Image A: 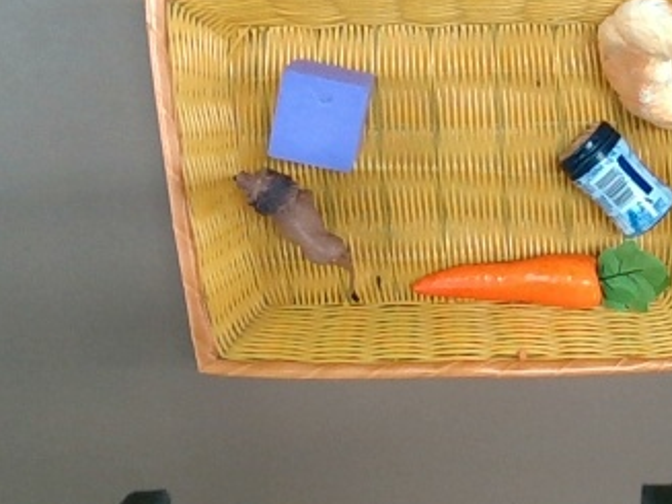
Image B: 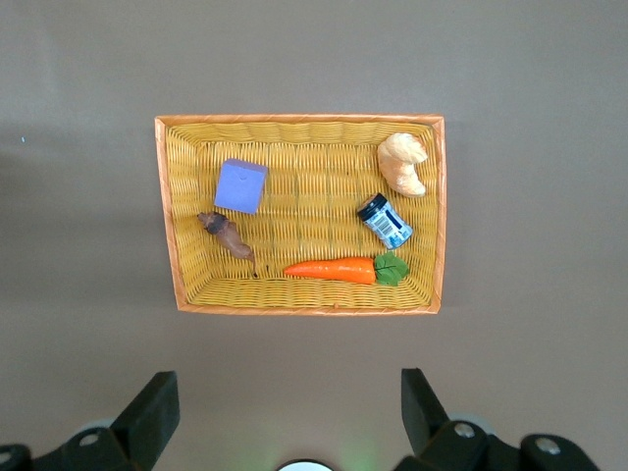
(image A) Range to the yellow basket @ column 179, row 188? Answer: ~576 mm.
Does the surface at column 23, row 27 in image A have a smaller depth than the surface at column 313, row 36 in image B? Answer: No.
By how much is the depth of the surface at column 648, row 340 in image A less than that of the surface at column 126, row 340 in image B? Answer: 87 mm.
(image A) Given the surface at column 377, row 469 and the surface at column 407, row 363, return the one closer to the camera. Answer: The surface at column 407, row 363.
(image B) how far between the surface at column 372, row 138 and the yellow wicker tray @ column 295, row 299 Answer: ~265 mm.
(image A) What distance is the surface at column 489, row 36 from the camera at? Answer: ~570 mm.
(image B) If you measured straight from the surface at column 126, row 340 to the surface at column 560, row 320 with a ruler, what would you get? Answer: ~730 mm.
